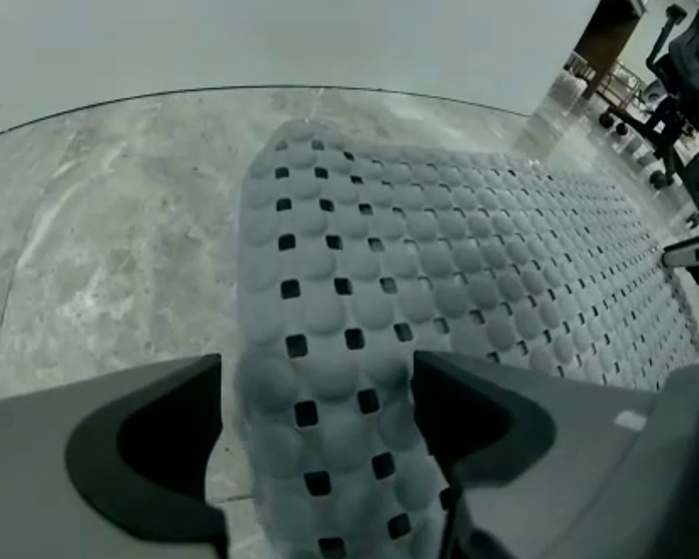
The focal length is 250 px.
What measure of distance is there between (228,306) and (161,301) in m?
0.04

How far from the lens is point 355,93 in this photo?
26.8 cm

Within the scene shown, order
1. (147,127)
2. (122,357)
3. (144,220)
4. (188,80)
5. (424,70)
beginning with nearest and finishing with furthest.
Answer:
1. (122,357)
2. (144,220)
3. (147,127)
4. (188,80)
5. (424,70)

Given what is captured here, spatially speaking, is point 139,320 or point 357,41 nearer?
point 139,320

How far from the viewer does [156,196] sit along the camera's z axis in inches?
5.73

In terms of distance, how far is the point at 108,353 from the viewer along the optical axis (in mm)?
104

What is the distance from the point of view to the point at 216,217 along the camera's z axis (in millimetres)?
151

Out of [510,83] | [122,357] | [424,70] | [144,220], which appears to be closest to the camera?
[122,357]

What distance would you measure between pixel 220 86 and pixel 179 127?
91 mm

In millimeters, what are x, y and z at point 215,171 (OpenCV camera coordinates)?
(-102, -80, 166)

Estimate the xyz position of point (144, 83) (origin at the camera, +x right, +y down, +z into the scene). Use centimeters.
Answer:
(-22.8, -21.0, 17.8)

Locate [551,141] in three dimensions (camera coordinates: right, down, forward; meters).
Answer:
(0.395, -0.247, 0.378)

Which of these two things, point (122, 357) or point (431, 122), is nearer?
point (122, 357)

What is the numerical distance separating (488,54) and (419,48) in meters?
0.13

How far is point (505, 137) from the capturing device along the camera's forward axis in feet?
1.03

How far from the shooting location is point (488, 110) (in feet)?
1.16

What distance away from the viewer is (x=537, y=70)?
11.96 inches

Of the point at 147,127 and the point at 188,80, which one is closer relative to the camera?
the point at 147,127

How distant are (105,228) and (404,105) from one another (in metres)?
0.34

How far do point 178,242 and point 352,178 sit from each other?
4.53 inches

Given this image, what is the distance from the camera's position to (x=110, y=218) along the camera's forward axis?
0.425 feet

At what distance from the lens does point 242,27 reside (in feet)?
0.56

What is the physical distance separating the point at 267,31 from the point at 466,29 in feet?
0.86
